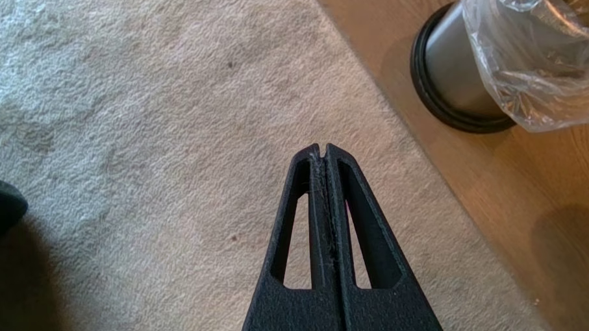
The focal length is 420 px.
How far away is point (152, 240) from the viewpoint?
2.172 feet

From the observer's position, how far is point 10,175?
2.199 feet

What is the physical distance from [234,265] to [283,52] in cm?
36.2

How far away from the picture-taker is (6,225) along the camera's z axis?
24.72 inches

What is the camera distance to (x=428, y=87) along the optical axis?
71.0 cm

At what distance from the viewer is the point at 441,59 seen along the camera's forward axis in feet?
2.171

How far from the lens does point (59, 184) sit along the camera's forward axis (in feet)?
2.200

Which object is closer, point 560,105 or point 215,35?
point 560,105

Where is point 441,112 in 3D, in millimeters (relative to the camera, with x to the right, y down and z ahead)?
(242, -87, 711)

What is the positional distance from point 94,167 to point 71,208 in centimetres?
7.4

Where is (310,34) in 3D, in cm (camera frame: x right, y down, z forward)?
(2.5, -22.2, 73.2)

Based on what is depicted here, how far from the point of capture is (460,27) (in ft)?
1.921

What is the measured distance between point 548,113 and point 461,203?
0.269 meters

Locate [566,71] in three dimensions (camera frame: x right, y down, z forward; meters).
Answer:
(0.275, -0.095, 0.437)

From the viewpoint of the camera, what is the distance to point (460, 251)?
2.239 ft

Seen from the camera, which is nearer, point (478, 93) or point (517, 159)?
point (478, 93)

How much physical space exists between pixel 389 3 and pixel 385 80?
0.141m

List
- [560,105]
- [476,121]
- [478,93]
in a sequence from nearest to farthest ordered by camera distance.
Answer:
[560,105]
[478,93]
[476,121]

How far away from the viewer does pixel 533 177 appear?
712mm

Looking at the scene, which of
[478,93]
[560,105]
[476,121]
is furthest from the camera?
[476,121]

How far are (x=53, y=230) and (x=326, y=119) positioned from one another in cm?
47.3

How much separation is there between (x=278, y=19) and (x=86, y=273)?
20.49 inches

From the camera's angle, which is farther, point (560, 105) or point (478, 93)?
point (478, 93)
